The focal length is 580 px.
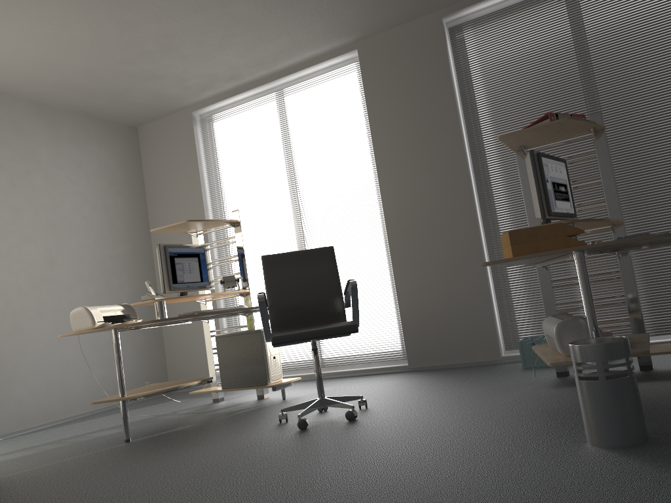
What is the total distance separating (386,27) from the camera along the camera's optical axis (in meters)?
5.09

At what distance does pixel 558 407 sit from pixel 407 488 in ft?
3.92

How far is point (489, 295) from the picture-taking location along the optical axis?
4.69 metres

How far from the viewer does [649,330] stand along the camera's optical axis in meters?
4.21

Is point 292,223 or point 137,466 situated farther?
point 292,223

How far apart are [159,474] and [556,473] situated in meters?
1.75

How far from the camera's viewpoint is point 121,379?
3.67m

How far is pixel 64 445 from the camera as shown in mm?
3886

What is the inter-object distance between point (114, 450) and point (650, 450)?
283 centimetres

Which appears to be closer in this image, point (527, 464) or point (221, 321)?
point (527, 464)

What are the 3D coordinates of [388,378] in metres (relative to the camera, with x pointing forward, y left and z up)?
(4.79, -0.44, -1.05)

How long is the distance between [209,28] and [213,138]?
1.66 metres

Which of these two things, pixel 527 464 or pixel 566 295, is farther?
pixel 566 295

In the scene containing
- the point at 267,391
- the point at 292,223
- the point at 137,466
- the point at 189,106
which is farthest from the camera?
the point at 189,106

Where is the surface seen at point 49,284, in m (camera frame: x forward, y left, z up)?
(5.27, 2.60, -0.30)

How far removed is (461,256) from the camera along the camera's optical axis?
4806mm

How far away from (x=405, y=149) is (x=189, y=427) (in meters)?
2.85

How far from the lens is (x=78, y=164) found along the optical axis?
5.80 m

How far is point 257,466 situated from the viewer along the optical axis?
2.55 meters

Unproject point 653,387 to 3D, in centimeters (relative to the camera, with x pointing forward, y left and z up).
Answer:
(293, -160, -69)

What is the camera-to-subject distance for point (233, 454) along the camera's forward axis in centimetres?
287

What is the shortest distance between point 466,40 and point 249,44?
185 cm

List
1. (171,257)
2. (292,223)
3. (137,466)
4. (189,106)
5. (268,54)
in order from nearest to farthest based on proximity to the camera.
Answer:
1. (137,466)
2. (171,257)
3. (268,54)
4. (292,223)
5. (189,106)
